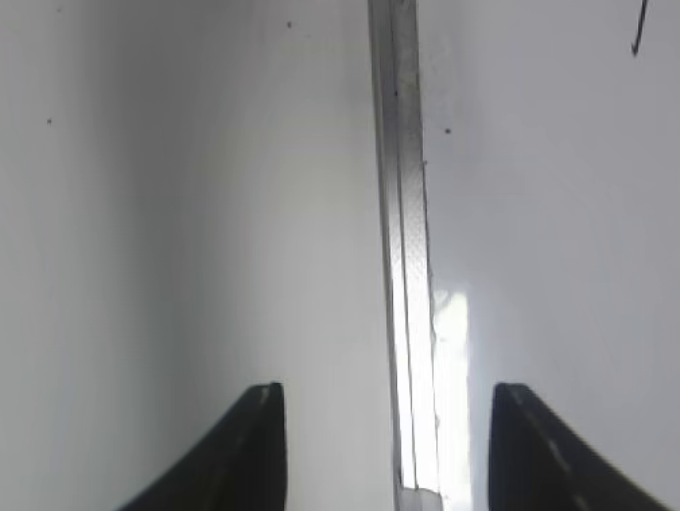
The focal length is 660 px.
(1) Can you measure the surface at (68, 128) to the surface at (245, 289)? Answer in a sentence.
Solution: I'd say 100 millimetres.
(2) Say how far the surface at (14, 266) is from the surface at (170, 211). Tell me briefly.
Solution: Roughly 72 millimetres.
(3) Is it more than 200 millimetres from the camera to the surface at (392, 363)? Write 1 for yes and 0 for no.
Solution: 1
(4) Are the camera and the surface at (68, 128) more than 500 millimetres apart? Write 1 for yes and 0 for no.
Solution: 0
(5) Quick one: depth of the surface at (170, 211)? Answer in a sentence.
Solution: I'd say 292 millimetres.
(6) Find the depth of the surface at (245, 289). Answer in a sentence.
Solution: I'd estimate 297 millimetres.
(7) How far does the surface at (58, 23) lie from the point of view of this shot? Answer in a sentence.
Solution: The depth is 280 millimetres.
